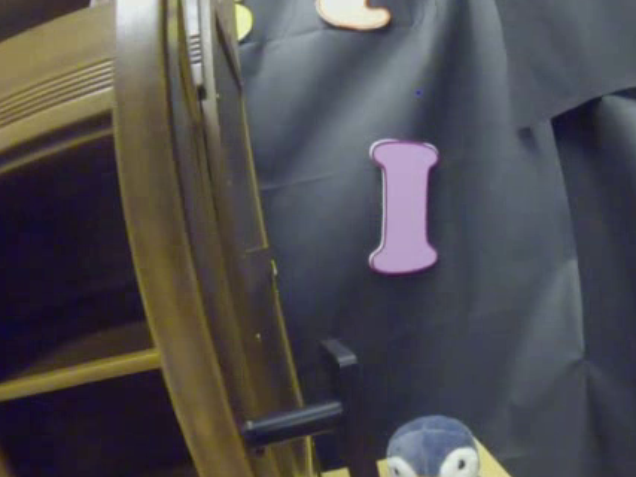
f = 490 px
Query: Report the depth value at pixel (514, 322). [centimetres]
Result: 97.5 cm.
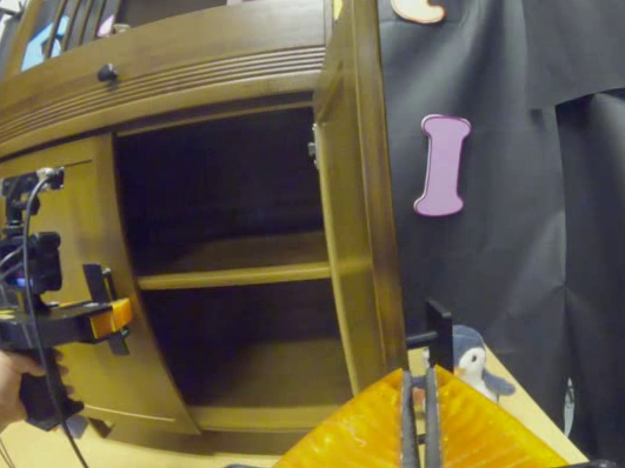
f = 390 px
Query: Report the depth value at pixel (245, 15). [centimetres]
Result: 39.0 cm.
